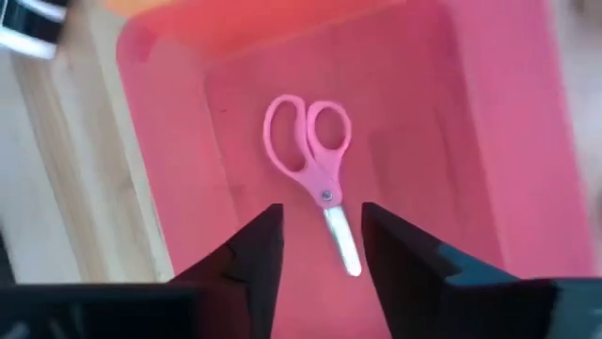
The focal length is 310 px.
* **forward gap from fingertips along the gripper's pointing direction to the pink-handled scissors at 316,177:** 8.4cm.
